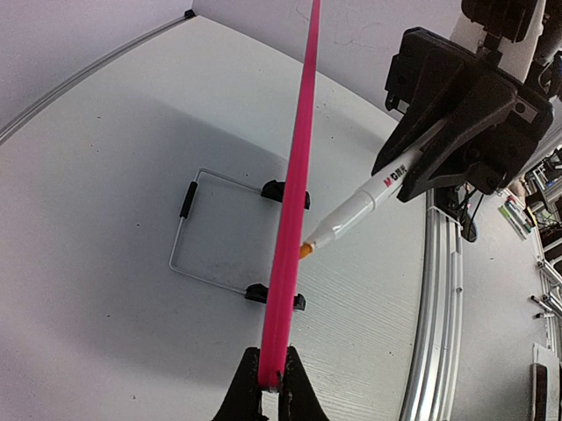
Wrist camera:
Question: To nest the pink bar at column 285, row 259 onto the marker at column 370, row 196, which horizontal direction must the pink bar at column 285, row 259 move as the camera sees it: left or right?
Answer: Right.

Question: Of the two ends of the x-interval covering the marker at column 370, row 196 and the pink bar at column 285, row 259, which, right or left, is set by the pink bar at column 285, row 259?
Answer: Left.

